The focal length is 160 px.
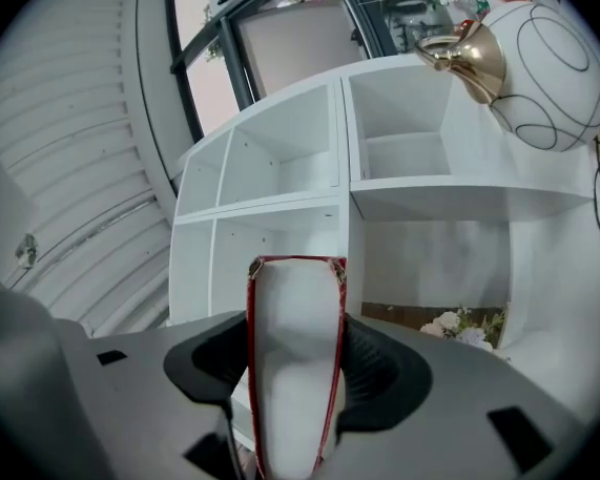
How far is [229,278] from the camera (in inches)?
16.31

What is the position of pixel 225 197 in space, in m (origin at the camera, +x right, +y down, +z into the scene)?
(-0.202, -0.113, 0.400)

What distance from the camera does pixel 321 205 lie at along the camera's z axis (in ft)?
0.819

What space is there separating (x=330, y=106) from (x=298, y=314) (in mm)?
360

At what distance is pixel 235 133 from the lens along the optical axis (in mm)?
417

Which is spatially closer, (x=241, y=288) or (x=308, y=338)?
(x=308, y=338)

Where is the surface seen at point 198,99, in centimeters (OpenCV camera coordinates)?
(-103.9, -143.9, 112.5)

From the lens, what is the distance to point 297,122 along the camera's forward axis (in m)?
0.405

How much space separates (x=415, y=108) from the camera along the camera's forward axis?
0.982 feet

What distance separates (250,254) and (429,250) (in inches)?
31.15

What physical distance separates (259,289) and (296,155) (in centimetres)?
60.7

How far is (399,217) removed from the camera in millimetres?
340

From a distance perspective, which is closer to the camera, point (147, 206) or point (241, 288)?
point (241, 288)

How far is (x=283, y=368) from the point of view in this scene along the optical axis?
0.272 feet

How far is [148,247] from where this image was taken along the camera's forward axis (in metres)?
1.170

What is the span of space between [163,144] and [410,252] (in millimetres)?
2039

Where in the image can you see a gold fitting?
(483, 63)
